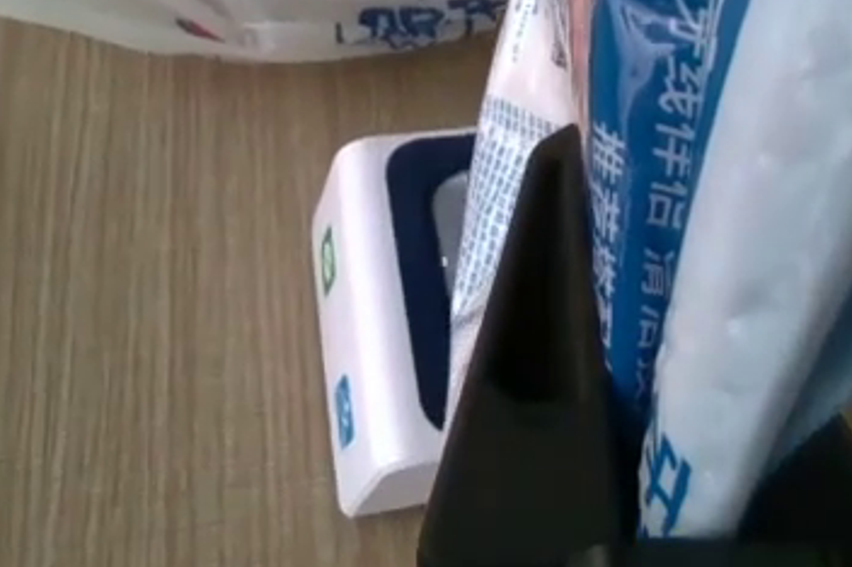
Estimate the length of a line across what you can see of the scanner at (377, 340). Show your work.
True span ≈ 10.4 cm
Opposite edges: (360, 518), (398, 134)
Span in the image = √((398 - 360)² + (518 - 134)²) = 386 px
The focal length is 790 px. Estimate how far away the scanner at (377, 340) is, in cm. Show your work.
Depth = focal length × true span / span in the image = 790 × 10.4 / 386 = 21.3 cm
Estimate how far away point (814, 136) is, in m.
0.049
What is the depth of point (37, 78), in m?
0.258
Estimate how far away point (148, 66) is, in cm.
27.4
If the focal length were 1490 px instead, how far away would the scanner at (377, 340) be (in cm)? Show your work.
Depth = focal length × true span / span in the image = 1490 × 10.4 / 386 = 40.1 cm
